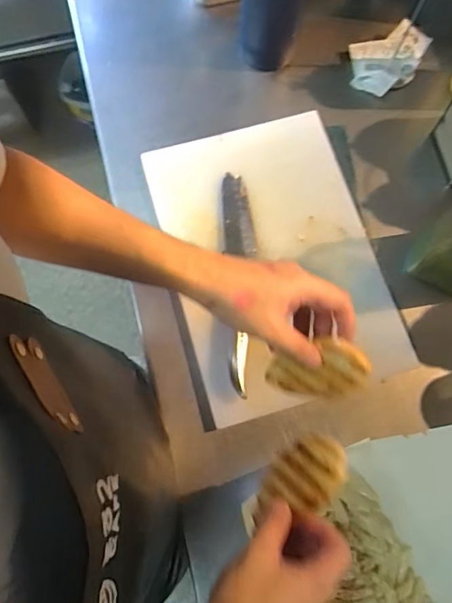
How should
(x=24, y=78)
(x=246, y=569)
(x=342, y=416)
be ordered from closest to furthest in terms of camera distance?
(x=246, y=569) → (x=342, y=416) → (x=24, y=78)

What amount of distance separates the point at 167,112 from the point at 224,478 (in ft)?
1.671

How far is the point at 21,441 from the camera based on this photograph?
23.2 centimetres

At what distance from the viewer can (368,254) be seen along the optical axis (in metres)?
0.622

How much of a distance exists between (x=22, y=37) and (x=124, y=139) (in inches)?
26.41

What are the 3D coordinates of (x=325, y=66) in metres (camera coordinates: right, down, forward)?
(0.152, -0.360, 0.720)

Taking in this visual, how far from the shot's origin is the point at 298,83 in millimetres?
711

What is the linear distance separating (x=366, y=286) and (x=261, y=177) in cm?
20.9

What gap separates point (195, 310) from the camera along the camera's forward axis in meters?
0.586

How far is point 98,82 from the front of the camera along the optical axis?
2.351 ft

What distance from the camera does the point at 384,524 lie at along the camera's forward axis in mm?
527

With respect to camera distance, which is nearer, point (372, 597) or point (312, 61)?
point (372, 597)

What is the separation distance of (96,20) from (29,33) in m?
0.471

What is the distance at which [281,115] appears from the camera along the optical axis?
67.7 centimetres

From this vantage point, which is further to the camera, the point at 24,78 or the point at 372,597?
the point at 24,78

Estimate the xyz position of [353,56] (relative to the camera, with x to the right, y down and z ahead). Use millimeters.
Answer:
(196, -376, 720)

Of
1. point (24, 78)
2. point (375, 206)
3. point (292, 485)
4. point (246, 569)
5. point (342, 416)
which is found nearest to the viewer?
point (246, 569)

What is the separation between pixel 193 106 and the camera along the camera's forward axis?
68.7cm

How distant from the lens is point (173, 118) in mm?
682

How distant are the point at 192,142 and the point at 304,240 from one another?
213mm

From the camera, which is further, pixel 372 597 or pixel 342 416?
pixel 342 416

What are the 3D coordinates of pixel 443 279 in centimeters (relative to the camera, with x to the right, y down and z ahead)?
(27.7, -2.8, 59.9)

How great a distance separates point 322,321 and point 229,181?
288mm
